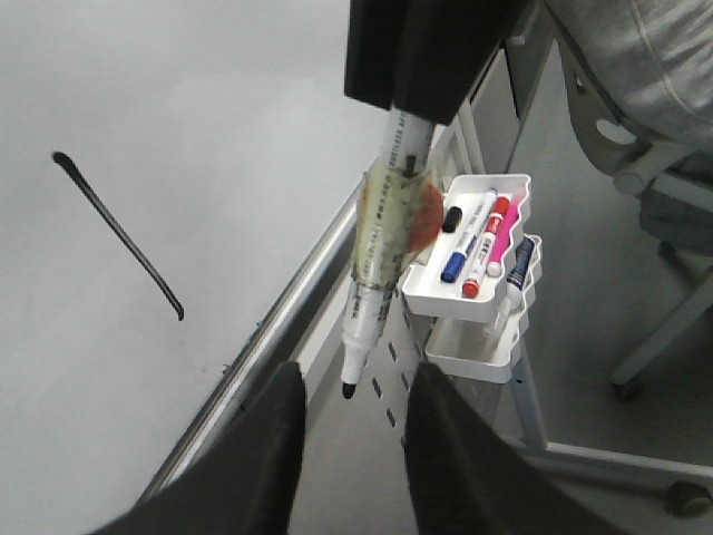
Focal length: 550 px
Prompt: How far does the arm still need to advance before the fingertips are even with the white tray at pixel (429,295)?
(A) 341 mm
(B) 583 mm
Response: (A)

Prompt: How far does the arm still need to advance before the fingertips are even with the blue-capped marker at pixel (469,236)?
(A) 217 mm
(B) 416 mm
(C) 113 mm
Response: (B)

Prompt: Compared with the jaws, is the white tray at pixel (429,295) on the left or the right?
(A) right
(B) left
Response: (A)

Prompt: How far left/right must the TCP travel to sit in line with the blue-capped marker at pixel (469,236)?
(A) left: 118 mm
(B) right: 118 mm
Response: (B)

